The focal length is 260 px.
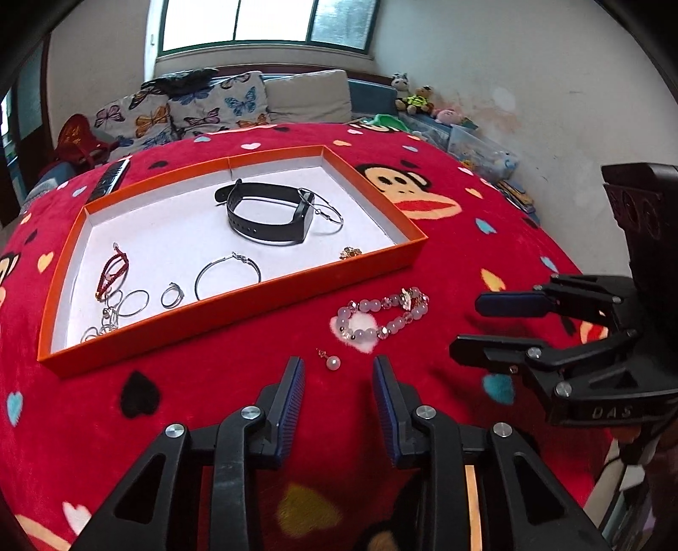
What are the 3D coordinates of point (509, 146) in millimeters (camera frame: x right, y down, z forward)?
(1107, -968, 1224)

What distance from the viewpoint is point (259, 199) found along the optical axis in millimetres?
237

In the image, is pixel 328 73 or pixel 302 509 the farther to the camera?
pixel 328 73

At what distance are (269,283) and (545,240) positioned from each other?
0.42 meters

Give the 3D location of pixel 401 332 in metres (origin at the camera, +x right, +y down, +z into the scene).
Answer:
(0.041, 0.024, 0.168)

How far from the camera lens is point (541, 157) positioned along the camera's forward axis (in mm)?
1060

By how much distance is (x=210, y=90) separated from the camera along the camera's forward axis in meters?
1.02

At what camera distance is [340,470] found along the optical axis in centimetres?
10.9

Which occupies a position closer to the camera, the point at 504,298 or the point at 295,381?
the point at 295,381

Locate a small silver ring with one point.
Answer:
(172, 296)

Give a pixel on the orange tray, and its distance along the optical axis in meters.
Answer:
[237,305], 0.140 meters

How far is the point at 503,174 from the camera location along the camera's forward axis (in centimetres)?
123.7

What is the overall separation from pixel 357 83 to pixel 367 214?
1.91 m

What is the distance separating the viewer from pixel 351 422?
127mm

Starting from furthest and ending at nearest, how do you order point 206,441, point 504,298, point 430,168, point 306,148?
point 430,168 → point 306,148 → point 504,298 → point 206,441

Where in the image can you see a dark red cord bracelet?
(114,271)

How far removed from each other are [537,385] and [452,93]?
217.2 cm

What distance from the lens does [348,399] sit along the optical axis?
13.5cm

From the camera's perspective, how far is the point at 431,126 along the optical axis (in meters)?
1.50

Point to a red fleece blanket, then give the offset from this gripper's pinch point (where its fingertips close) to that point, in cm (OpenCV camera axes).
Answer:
[205,396], offset (-7.3, 2.0, -0.9)

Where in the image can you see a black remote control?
[109,180]

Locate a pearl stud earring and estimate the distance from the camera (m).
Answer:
(332, 361), 0.144 m

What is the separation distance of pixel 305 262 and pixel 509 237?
275 millimetres
